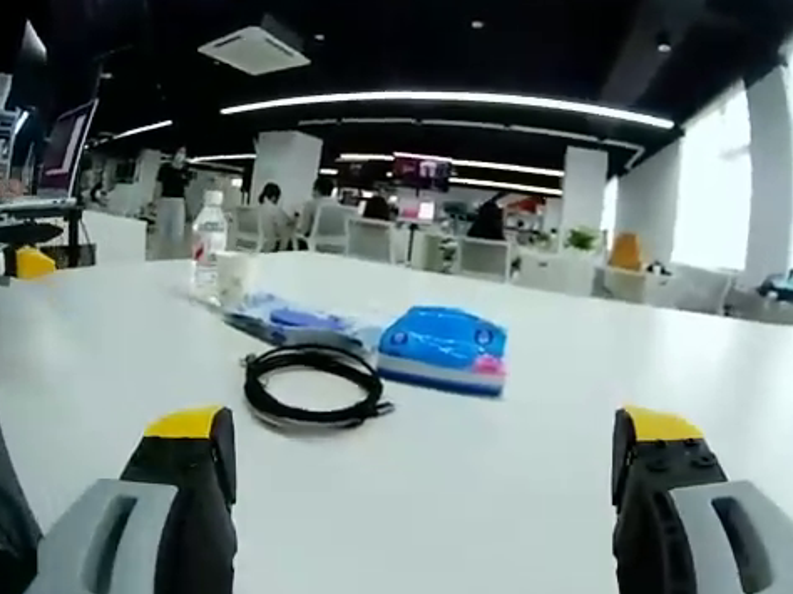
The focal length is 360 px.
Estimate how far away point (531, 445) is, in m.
0.25
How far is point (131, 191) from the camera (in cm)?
221.1
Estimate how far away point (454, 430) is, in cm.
26.8
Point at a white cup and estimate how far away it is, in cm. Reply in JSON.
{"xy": [235, 263], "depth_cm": 47.2}
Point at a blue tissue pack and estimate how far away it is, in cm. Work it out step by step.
Pixel: (439, 347)
Edge pixels: (381, 336), (503, 360)
Span in pixels = sqrt((503 - 381)^2 + (360 - 336)^2) = 124 px
Physical span ≈ 12.7 cm
Depth = focal length * physical span / span in pixels = 360 * 12.7 / 124 = 36.9 cm
